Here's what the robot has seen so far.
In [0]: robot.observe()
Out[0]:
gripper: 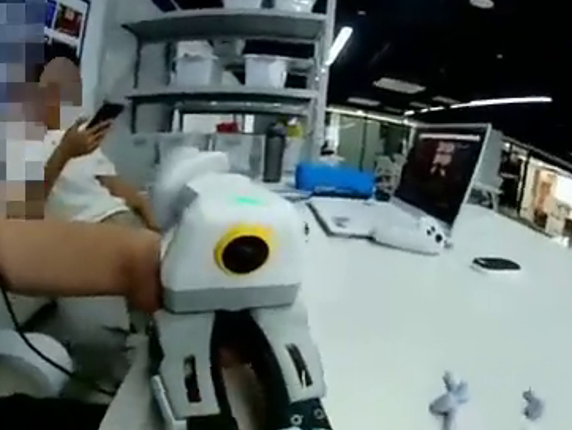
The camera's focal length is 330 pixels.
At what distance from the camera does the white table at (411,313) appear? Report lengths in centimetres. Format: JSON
{"result_cm": 32.0}
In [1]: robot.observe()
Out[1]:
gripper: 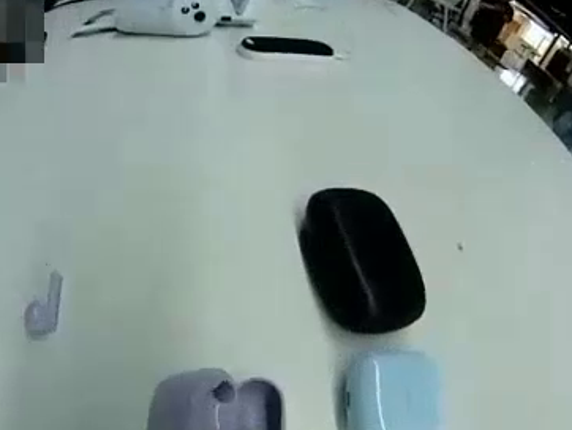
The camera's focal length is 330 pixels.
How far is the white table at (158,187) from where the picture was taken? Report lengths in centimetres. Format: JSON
{"result_cm": 20.0}
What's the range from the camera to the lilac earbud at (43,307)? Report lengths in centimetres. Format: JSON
{"result_cm": 13.0}
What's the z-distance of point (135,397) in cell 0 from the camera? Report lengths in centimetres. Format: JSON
{"result_cm": 17.5}
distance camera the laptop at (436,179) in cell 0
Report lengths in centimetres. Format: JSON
{"result_cm": 68.9}
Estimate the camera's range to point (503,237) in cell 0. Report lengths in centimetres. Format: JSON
{"result_cm": 79.4}
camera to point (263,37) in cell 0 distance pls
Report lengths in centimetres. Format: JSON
{"result_cm": 232.8}
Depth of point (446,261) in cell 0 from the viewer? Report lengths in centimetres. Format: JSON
{"result_cm": 50.8}
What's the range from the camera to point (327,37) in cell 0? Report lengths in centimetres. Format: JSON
{"result_cm": 192.9}
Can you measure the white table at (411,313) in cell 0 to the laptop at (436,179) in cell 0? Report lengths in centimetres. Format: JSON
{"result_cm": 46.1}
